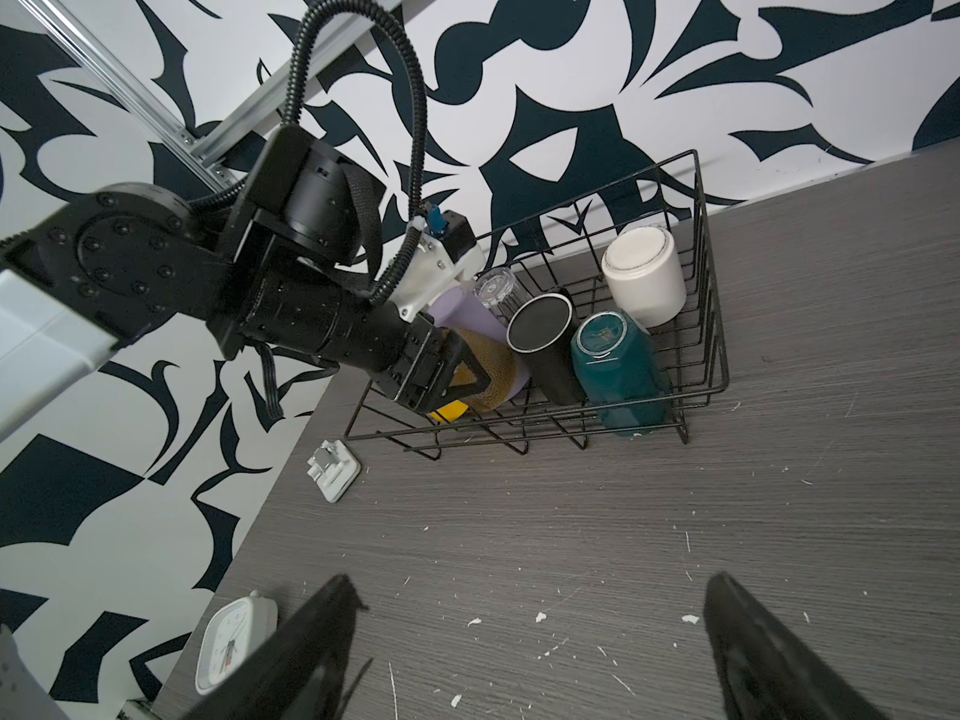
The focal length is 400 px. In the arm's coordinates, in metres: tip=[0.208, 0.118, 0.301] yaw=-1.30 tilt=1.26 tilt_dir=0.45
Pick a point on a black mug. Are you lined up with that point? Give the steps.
Black mug: at (543, 323)
Where the gripper would land if it went straight down: (735, 704)
Offset right in the picture ≈ -0.078 m
Offset up in the picture ≈ 0.298 m
Picture right, in the arm's axes = (cos(yaw), sin(yaw)) = (cos(-1.30), sin(-1.30)) = (0.267, -0.964)
Picture up, in the arm's axes = (-sin(yaw), cos(yaw)) = (0.964, 0.267)
Move = offset right × picture right + offset up × picture up = -0.078 × (0.267, -0.964) + 0.298 × (0.964, 0.267) = (0.266, 0.155) m
Goal = tip + move = (0.208, 0.118) + (0.266, 0.155) = (0.474, 0.273) m
Distance to move = √(0.266² + 0.155²) = 0.308 m
Lined up (within 0.02 m)? 0.308 ≥ 0.02, so no
